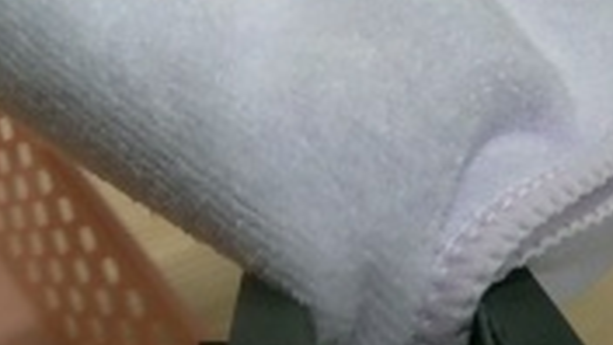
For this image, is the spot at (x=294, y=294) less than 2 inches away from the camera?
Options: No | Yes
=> No
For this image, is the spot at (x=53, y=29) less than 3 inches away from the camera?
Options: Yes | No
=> No
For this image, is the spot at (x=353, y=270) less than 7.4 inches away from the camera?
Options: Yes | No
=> Yes
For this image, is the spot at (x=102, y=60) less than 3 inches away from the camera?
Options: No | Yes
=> No
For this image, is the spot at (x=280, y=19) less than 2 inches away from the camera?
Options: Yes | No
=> No
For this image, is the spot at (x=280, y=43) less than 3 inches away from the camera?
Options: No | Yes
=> No
